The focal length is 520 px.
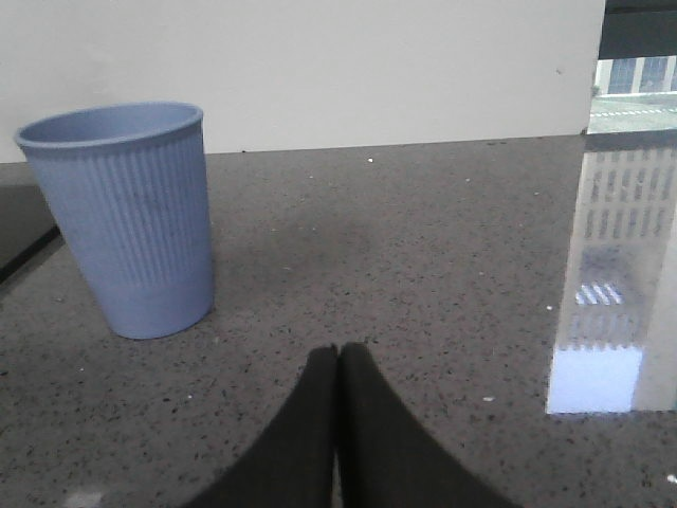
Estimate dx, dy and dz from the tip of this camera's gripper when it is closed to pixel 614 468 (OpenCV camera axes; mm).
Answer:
(94, 47, 65)

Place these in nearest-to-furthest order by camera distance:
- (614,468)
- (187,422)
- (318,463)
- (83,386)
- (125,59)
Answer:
(318,463) < (614,468) < (187,422) < (83,386) < (125,59)

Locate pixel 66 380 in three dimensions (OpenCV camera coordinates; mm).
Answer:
(-128, 64, 243)

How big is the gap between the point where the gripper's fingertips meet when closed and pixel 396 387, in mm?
113

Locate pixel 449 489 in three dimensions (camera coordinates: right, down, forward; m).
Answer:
(0.013, 0.030, 0.063)

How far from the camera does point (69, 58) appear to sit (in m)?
0.53

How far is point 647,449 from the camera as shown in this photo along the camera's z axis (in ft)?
0.62

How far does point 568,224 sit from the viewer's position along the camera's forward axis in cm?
35.7

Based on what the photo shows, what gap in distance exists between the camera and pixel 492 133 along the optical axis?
1.782 feet

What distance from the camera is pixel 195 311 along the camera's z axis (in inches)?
10.75

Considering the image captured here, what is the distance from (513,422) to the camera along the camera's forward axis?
203mm

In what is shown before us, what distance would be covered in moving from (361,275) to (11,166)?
1.500ft

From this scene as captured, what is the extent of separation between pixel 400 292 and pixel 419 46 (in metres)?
0.31

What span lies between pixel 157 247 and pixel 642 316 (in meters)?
0.24

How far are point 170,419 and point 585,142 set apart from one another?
18.14 inches

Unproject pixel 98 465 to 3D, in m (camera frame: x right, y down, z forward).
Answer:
(-0.092, 0.084, 0.197)

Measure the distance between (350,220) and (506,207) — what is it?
0.12 m

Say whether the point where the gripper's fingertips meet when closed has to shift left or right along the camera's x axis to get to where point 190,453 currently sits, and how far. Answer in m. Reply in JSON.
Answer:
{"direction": "left", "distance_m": 0.059}

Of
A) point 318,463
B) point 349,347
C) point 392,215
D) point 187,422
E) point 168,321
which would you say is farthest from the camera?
point 392,215

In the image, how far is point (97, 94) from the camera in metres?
0.54

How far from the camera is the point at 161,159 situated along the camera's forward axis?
22.6 centimetres

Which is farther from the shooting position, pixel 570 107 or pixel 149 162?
pixel 570 107

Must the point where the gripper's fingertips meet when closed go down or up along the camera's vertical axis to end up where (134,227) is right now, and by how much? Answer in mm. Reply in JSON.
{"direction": "up", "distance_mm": 39}

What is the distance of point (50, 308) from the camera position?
11.88 inches

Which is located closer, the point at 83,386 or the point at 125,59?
the point at 83,386

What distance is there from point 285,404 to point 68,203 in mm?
181

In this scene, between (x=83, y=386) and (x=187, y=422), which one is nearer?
(x=187, y=422)
